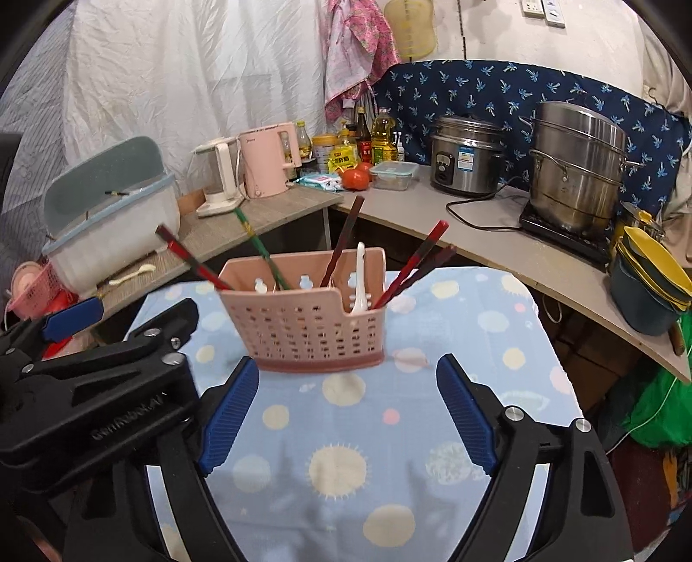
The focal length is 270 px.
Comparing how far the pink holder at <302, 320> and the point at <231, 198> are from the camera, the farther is the point at <231, 198>.
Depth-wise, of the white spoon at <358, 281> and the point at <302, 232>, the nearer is the white spoon at <358, 281>.
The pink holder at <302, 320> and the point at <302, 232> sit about 69 cm from each other.
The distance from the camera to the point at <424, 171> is 106 cm.
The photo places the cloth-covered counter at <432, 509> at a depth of 19 cm.
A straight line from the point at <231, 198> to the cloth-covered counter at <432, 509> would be 85 cm long.
